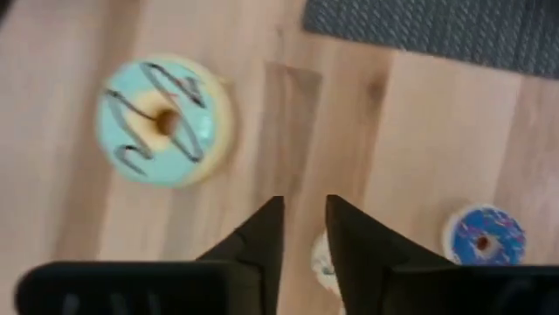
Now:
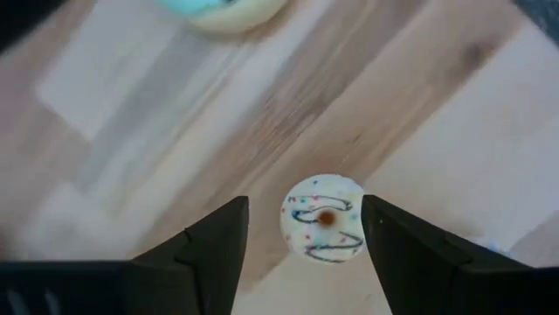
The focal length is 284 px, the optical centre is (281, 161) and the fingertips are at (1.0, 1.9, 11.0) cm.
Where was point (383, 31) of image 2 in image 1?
[307, 110]
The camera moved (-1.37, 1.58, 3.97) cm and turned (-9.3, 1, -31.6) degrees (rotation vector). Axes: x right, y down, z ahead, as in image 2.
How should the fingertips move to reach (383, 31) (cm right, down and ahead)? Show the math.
Same point in image 1: (307, 110)
Lens distortion: small
With the camera's turn undone = (307, 110) rotated by (9.3, -1, 31.6) degrees = (339, 84)
Parallax in y = 84 - 31 = 53 px
Pixels from centre = 84 - 161 = -77 px
Depth = (focal length * move down - pixels from centre * move ahead) / parallax = (284 * 1.58 - (-77) * 3.97) / 53 = (448.72 - (-305.69)) / 53 = 754.41 / 53 = 14.2 cm
Right of the camera = (x - centre x) * depth / focal length = (383 - 281) * 14.2 / 284 = 5.1 cm
Down from the camera = (y - centre y) * depth / focal length = (31 - 161) * 14.2 / 284 = -6.5 cm
Offset = (right, down, depth) - fingertips = (5.1, -6.5, 14.2) - (1.0, 1.9, 11.0) = (4.1, -8.4, 3.2) cm
Between the fingers? no
